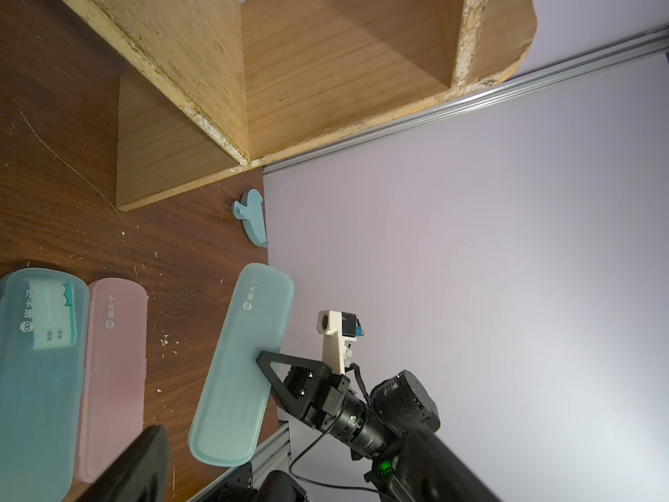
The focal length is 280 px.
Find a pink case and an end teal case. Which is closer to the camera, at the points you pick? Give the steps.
Pink case: at (111, 415), depth ≈ 33.8 cm
End teal case: at (24, 448), depth ≈ 26.1 cm
Depths: 26.1 < 33.8
Closer: end teal case
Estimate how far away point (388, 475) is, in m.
0.346
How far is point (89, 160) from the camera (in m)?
0.369
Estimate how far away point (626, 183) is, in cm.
57.1
